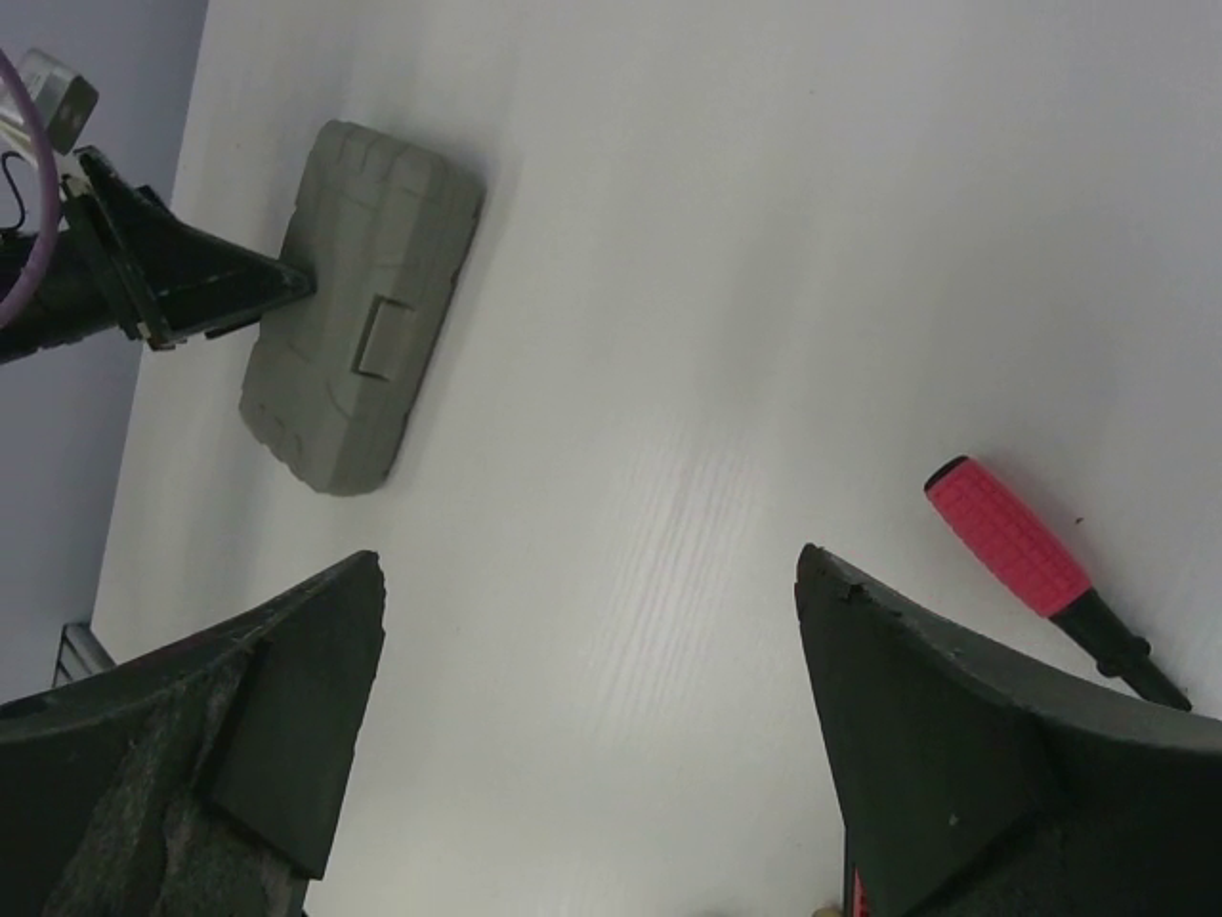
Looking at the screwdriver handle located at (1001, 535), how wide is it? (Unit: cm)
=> 2.2 centimetres
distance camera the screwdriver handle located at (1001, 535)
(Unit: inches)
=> 9.3 inches
